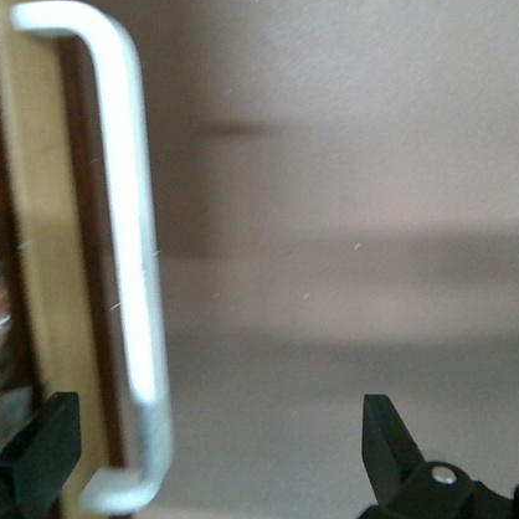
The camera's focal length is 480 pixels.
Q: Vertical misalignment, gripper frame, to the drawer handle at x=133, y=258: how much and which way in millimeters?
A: up 54
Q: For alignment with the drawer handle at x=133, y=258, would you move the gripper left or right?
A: left
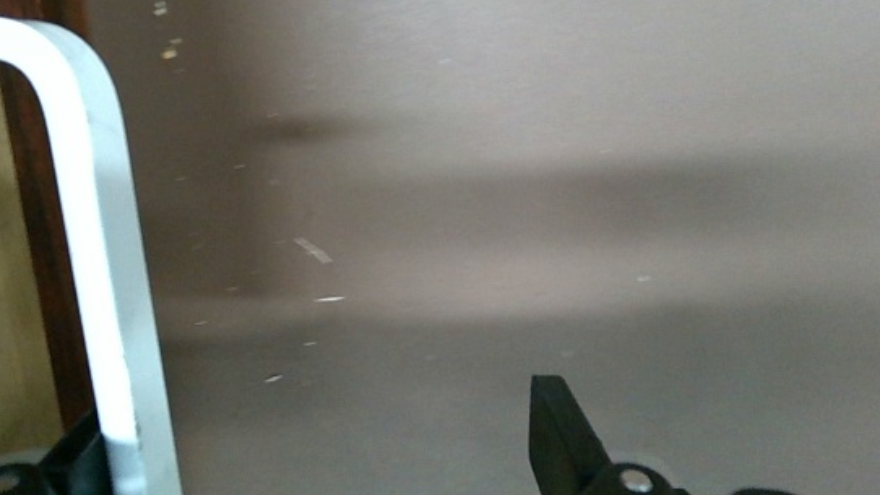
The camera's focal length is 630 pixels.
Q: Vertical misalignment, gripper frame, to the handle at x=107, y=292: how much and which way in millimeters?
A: up 43
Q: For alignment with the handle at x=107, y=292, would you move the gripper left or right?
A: left
